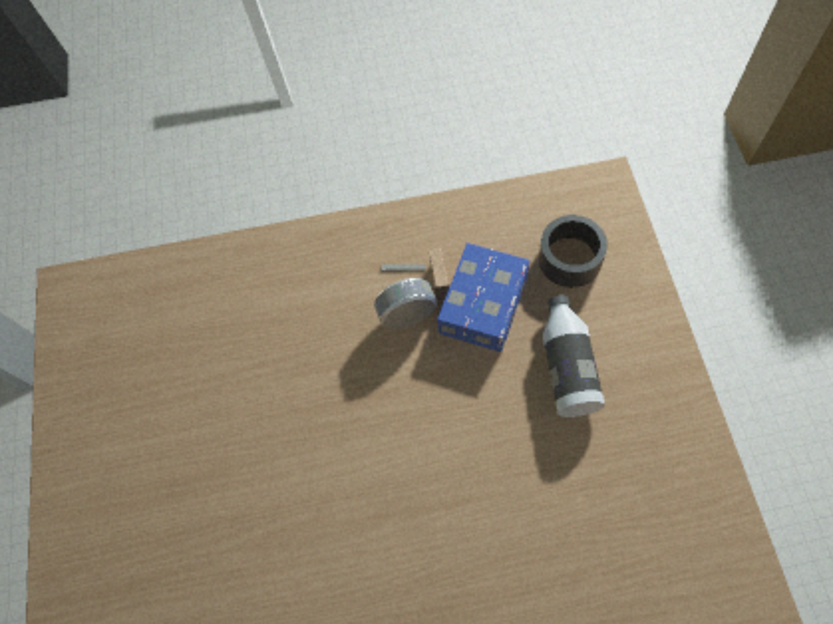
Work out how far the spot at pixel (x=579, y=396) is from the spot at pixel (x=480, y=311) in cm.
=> 18.4
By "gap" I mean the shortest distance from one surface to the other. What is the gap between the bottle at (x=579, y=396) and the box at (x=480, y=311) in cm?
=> 4.2
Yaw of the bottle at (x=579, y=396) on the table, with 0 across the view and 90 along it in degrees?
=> 84
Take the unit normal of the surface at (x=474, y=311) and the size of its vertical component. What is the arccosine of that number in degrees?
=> 0
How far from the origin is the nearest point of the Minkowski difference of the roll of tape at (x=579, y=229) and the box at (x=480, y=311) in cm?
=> 2.4
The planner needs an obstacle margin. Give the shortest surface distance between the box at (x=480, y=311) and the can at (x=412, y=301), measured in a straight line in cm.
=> 1.2
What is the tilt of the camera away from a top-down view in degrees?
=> 26
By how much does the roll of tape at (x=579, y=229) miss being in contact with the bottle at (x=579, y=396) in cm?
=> 3.6
